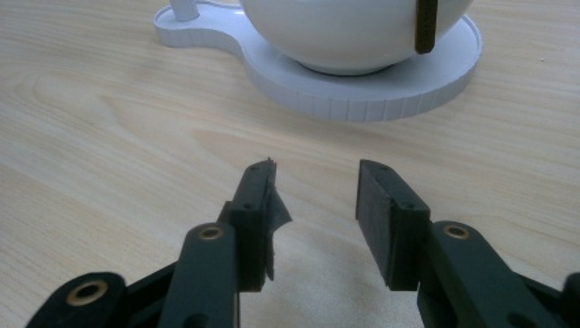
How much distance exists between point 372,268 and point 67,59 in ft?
0.938

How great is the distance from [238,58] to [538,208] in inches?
8.07

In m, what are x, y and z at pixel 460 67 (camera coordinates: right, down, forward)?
(0.105, -0.059, 0.181)

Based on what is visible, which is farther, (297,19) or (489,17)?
(489,17)

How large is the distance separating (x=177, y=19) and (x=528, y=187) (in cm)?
26.9

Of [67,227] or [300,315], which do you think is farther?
[67,227]

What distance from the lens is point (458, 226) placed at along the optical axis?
7.0 centimetres

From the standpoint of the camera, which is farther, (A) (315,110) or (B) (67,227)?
(A) (315,110)

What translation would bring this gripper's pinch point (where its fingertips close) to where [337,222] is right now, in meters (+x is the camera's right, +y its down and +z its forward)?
(0.013, 0.020, 0.023)

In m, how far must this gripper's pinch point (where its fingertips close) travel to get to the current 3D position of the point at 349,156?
0.054

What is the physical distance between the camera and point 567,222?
0.422 ft

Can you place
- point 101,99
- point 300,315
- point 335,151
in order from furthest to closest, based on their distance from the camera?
point 101,99 > point 335,151 > point 300,315

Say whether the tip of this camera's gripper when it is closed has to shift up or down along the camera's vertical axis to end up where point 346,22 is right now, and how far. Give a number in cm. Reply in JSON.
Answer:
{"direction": "up", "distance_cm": 6.9}

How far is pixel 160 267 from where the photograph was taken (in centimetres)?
12.6

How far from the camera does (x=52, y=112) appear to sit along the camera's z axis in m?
0.202

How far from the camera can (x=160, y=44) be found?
0.252 metres

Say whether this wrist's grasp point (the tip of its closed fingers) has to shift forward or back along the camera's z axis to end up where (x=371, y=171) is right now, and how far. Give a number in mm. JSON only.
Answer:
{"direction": "back", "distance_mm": 22}

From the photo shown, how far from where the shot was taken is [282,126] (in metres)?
0.177

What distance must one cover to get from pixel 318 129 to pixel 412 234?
110 mm

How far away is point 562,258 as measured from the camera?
0.119 m

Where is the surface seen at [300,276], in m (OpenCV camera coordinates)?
(0.004, 0.046, 0.121)

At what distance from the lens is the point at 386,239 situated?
76 mm

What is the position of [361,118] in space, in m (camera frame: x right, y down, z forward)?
(0.042, -0.027, 0.174)

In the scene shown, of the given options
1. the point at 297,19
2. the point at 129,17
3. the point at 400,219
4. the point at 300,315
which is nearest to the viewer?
the point at 400,219

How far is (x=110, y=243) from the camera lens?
0.444 ft

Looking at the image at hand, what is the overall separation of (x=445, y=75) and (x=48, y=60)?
1.005ft

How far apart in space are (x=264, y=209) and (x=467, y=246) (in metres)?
0.046
